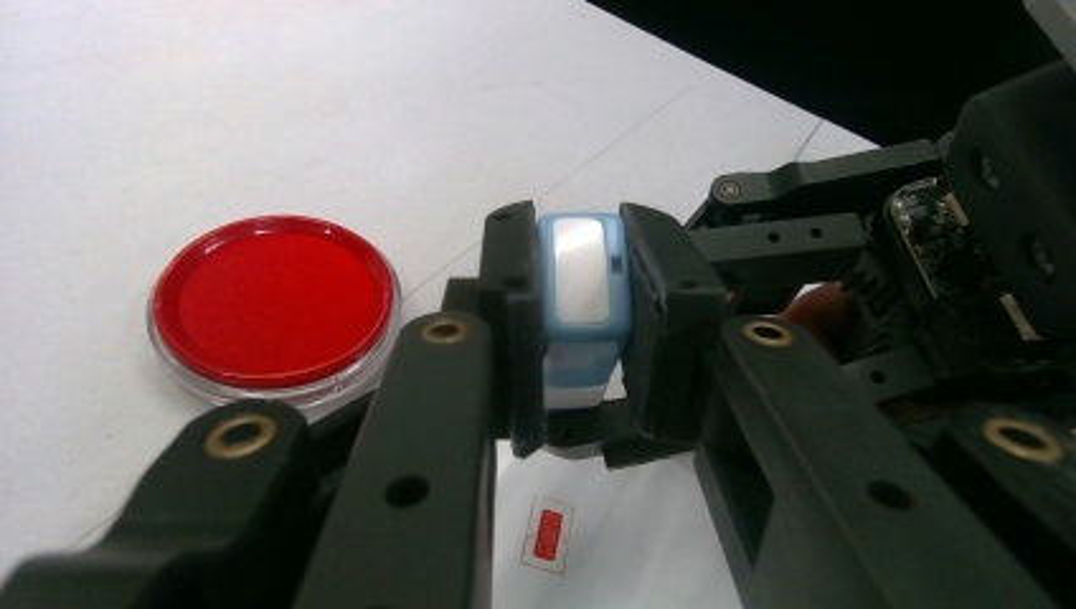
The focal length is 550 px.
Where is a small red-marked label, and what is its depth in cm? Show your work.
Location: (544, 556)
Endpoints: (541, 570), (556, 500)
Size in the image = √((556 - 541)² + (570 - 500)²) = 72 px
Physical size ≈ 2.1 cm
Distance = focal length · physical size / size in the image = 550 · 2.1 / 72 = 16.0 cm
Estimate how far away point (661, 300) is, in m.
0.08
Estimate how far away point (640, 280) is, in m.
0.09
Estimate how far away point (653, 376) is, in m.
0.09
